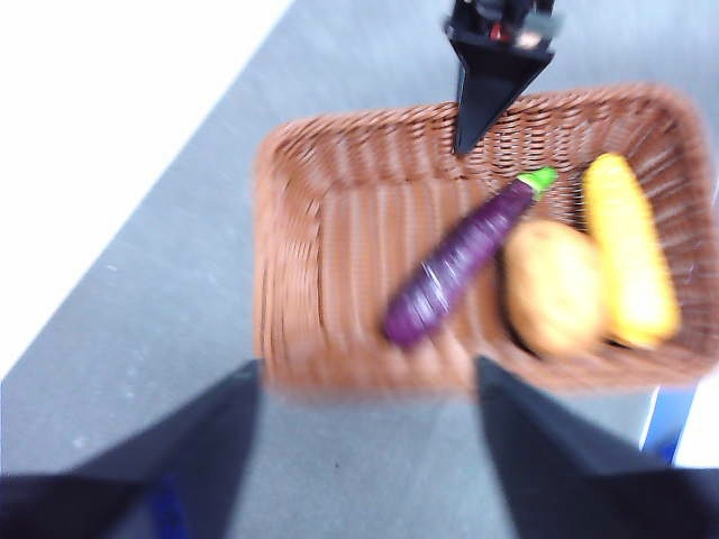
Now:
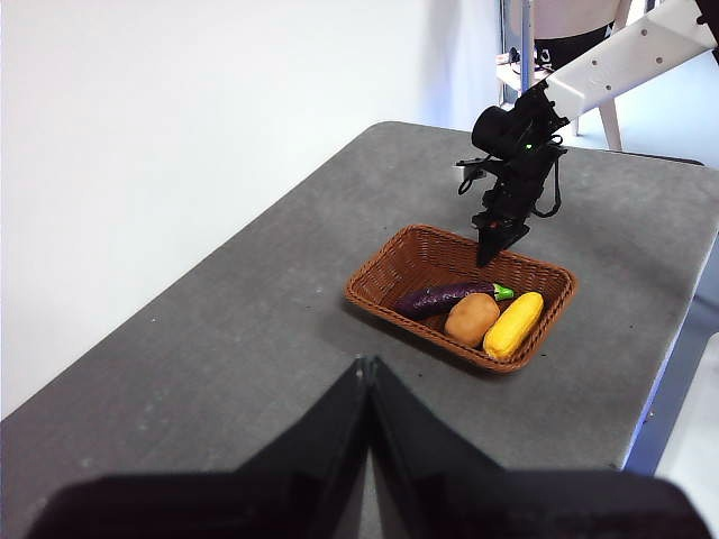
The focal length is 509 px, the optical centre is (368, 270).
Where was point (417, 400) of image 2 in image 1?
on the gripper
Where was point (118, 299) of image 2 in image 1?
[70, 257]
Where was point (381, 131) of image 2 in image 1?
out of view
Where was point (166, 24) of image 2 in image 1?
out of view
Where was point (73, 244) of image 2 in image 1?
out of view
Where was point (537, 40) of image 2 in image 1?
out of view
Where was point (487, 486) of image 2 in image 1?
on the gripper
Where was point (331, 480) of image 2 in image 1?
on the gripper
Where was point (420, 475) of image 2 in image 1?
on the gripper
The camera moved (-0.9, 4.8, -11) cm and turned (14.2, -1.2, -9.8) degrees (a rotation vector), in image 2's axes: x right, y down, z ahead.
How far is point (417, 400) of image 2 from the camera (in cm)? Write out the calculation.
In image 1: it moves with the camera, so can't triangulate
Depth by eye ≈ 10.3 cm
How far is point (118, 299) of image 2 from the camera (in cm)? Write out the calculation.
In image 1: (70, 257)
Lens distortion: small
With the camera's turn undone = (70, 257) rotated by (-14.2, 1.2, 9.8) degrees = (76, 333)
Disparity in x = 76 − 118 = -42 px
Pixels from centre = 76 − 368 = -292 px
Depth = (focal length × move right − pixels from centre × move ahead) ÷ disparity = (509 × (-0.9) − (-292) × (-11)) ÷ (-42) = (-458.1 − 3212) ÷ (-42) = -3670.1 ÷ (-42) = 87.4 cm
